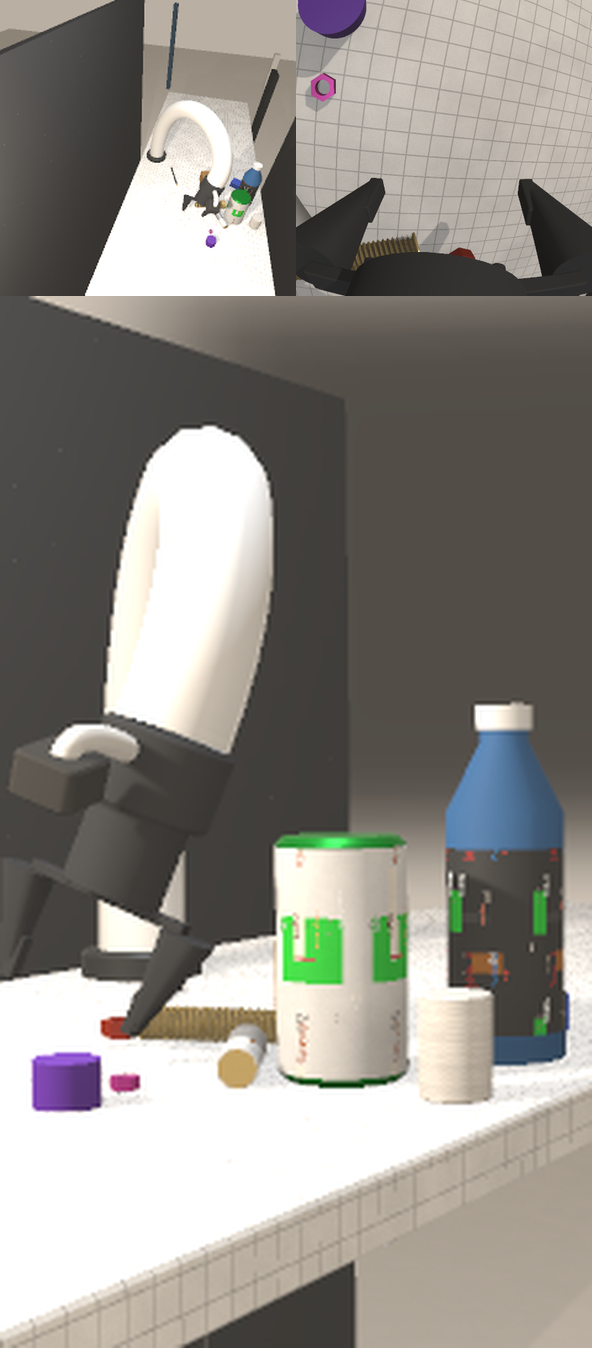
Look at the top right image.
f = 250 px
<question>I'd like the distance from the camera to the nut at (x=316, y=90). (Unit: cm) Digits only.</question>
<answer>11.5</answer>
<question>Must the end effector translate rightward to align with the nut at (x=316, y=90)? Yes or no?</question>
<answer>no</answer>
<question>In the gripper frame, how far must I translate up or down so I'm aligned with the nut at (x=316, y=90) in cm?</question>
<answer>5.0 up</answer>
